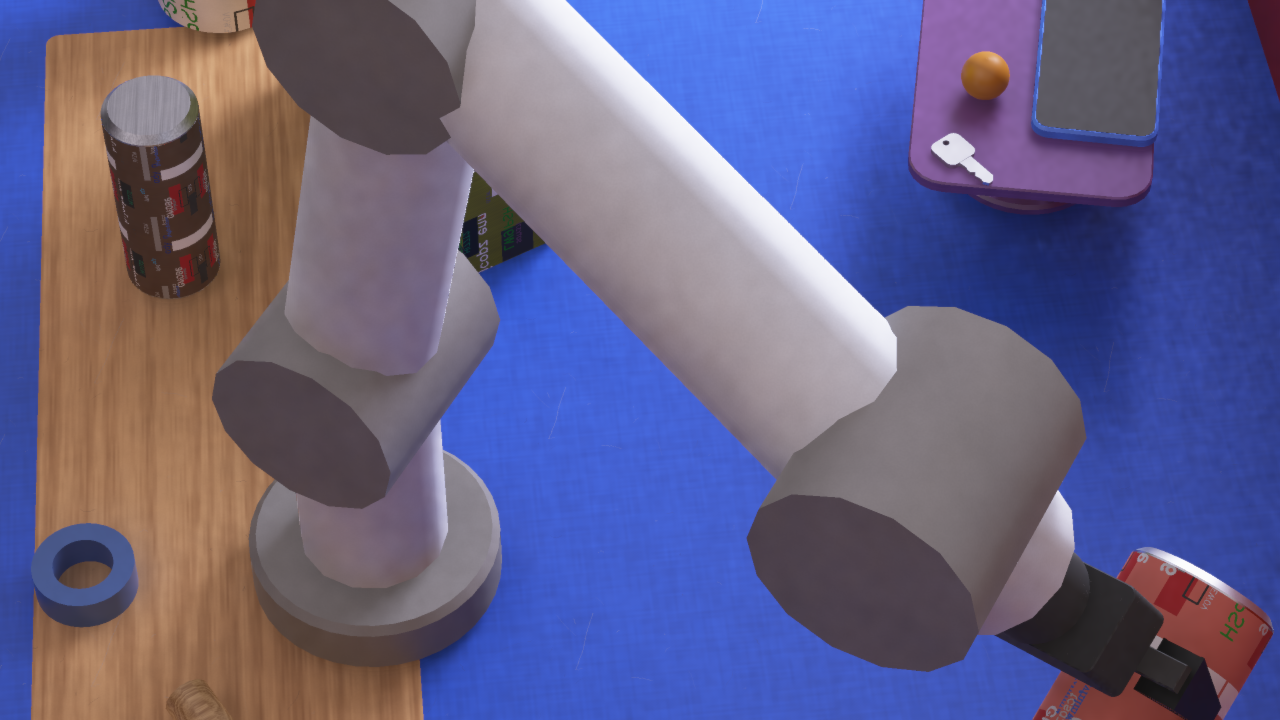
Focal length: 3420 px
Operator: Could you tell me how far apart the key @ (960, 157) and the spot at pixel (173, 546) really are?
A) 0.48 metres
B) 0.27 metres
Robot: A)
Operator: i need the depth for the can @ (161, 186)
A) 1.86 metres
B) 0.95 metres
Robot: A)
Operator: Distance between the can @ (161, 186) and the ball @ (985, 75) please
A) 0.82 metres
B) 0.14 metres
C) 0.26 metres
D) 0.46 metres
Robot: D)
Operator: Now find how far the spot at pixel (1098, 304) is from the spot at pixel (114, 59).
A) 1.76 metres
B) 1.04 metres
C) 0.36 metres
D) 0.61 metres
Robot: D)
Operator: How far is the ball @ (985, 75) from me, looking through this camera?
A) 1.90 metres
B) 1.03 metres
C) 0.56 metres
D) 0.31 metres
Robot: A)
